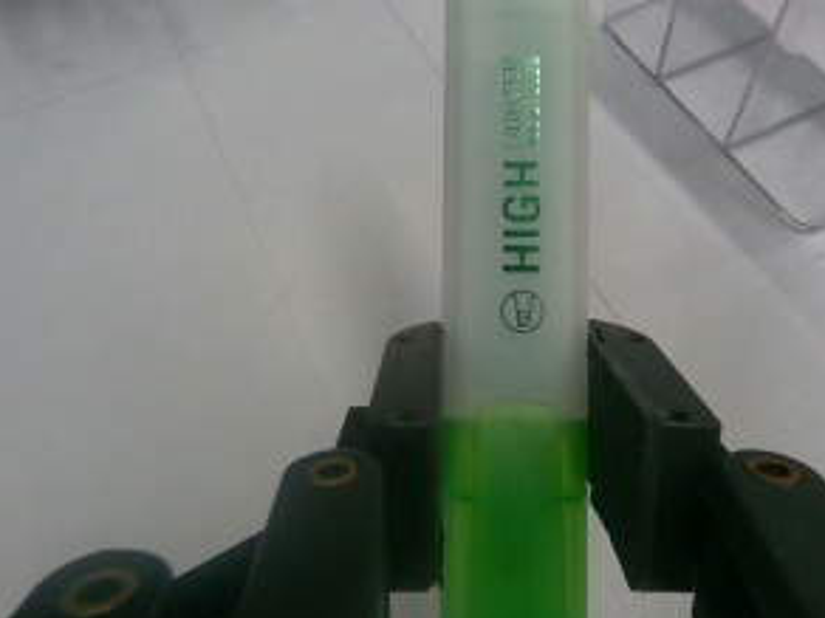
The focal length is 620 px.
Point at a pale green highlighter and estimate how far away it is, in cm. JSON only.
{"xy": [515, 145], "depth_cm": 8.5}
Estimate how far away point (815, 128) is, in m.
0.201
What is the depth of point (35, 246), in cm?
22.1
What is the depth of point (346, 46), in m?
0.261
